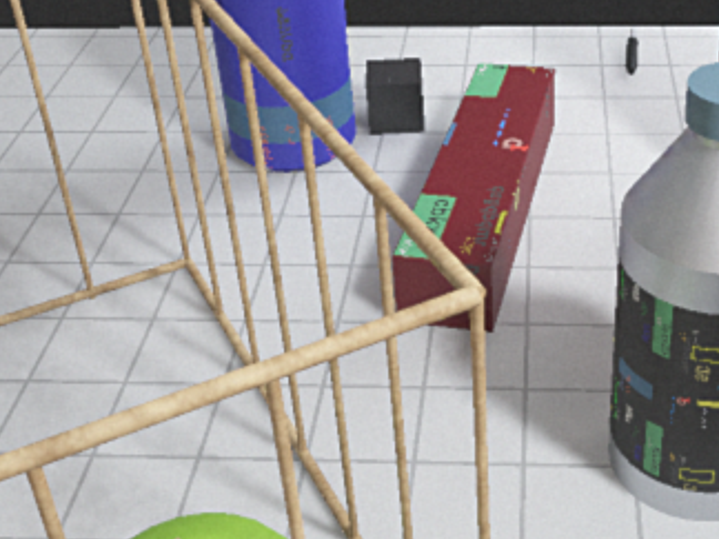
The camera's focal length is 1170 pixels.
In this photo, of the bottle at pixel [713, 304] and the jar at pixel [280, 7], the more distant one is the jar.
The depth of the box at pixel [480, 187] is 54.4 cm.
The z-distance from the camera to the surface at [644, 205] is 37.3 cm.
